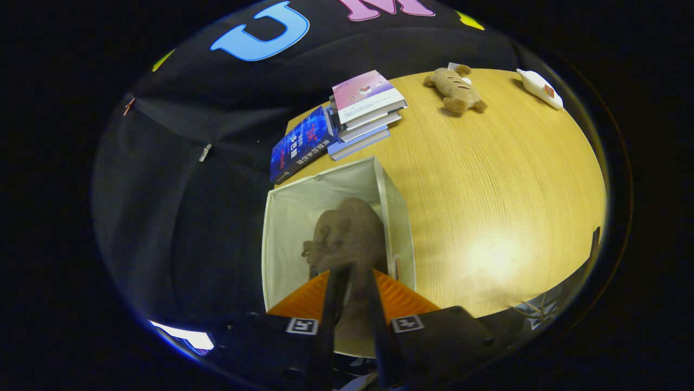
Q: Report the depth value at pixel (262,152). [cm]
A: 89.6 cm from the camera.
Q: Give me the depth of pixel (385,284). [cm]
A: The depth is 11.8 cm.
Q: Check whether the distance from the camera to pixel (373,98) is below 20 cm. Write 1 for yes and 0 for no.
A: 0
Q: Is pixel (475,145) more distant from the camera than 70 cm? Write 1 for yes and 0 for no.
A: 0
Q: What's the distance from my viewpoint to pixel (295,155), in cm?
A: The camera is 48.8 cm from pixel (295,155).
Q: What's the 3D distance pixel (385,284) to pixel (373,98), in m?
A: Around 0.428 m.
